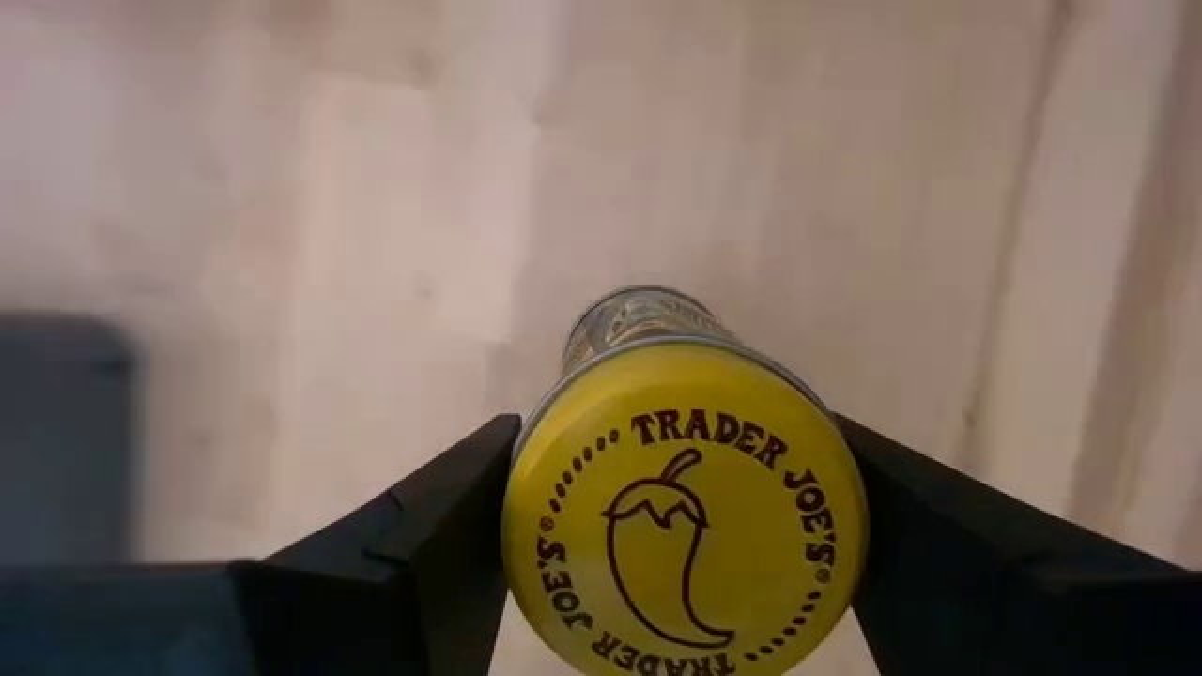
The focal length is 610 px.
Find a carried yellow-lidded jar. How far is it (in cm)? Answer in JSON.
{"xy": [686, 515], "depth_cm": 7.4}
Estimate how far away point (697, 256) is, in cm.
24.3
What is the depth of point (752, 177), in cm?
24.0
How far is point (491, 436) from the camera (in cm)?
9.4
